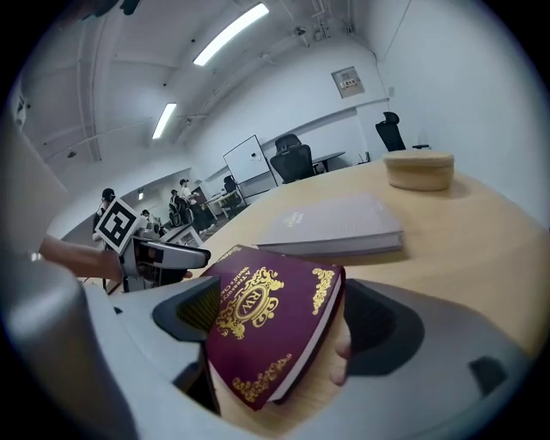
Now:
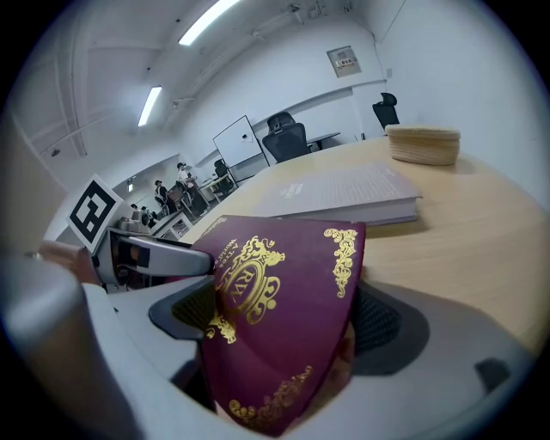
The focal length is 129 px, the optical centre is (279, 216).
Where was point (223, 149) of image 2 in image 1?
[232, 166]
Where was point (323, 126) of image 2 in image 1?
[329, 146]
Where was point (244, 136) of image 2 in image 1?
[253, 154]
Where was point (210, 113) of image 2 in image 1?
[221, 131]
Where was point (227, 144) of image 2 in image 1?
[236, 162]
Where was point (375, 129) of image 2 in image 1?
[379, 148]
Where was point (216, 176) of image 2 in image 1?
[224, 191]
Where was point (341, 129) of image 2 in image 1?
[346, 148]
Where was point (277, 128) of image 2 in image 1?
[284, 149]
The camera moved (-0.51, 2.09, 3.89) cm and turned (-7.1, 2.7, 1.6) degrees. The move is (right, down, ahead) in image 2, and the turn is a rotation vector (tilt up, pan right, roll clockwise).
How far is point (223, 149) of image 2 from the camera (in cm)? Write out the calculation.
In image 1: (232, 166)
Lens distortion: too large to triangulate
Depth ≈ 294.6 cm
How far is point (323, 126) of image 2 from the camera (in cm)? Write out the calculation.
In image 1: (329, 146)
Lens distortion: too large to triangulate
Depth ≈ 217.0 cm
